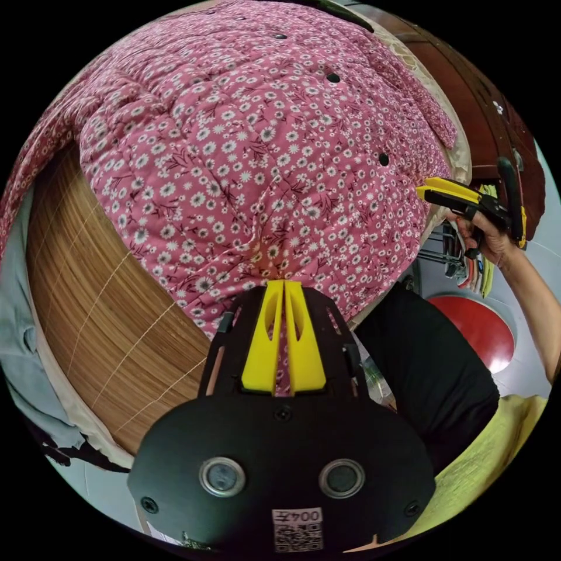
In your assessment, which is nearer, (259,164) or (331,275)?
(259,164)

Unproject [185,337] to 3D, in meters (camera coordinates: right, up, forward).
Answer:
(-0.110, -0.058, 0.163)

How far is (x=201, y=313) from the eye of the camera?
12.6 cm

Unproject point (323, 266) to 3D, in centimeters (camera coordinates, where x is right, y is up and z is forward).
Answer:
(4.1, 1.9, 16.2)

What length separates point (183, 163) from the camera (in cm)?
9.0

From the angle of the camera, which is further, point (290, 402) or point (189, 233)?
point (189, 233)

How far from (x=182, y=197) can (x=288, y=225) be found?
0.293 feet

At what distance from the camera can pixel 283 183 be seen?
0.13 metres

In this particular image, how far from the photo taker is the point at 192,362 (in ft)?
0.57

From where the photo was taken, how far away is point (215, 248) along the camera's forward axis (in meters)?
0.12

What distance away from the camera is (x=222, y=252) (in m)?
0.12

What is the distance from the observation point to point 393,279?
20.3 centimetres

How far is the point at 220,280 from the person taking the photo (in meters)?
0.12

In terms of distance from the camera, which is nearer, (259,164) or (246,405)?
(246,405)

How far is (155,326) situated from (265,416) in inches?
6.68

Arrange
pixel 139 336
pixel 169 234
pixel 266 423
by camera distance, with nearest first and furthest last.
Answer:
pixel 266 423
pixel 169 234
pixel 139 336

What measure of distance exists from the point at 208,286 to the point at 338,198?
144mm

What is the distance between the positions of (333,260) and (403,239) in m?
0.13

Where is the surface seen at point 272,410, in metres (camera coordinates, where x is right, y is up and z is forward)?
(-0.003, -0.042, 0.046)

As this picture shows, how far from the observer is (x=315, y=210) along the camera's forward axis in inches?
5.68

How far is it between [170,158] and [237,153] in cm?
5.3

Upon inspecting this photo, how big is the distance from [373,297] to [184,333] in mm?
239

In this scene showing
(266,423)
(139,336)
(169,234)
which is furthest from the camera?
(139,336)
